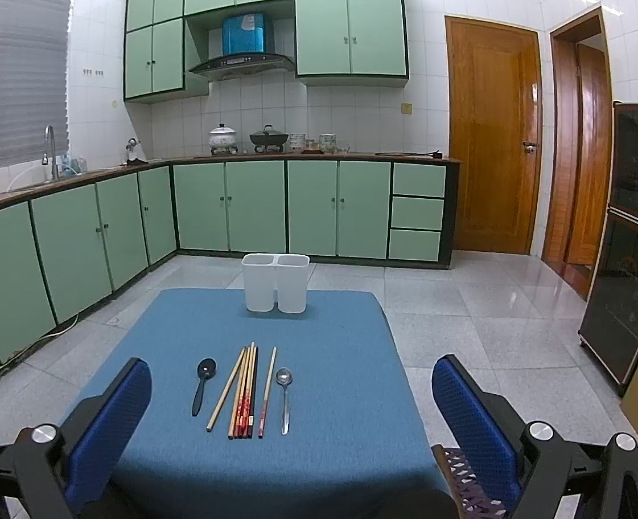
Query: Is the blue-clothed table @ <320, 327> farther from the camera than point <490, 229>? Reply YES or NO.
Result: NO
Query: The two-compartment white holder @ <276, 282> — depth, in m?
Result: It's roughly 0.795 m from the lens.
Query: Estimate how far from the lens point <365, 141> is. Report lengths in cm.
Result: Maybe 276.7 cm.
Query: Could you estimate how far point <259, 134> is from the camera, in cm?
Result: About 253.2 cm.
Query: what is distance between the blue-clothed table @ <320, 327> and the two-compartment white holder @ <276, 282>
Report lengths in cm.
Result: That's roughly 14.3 cm.
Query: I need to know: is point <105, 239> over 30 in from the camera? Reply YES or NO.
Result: YES
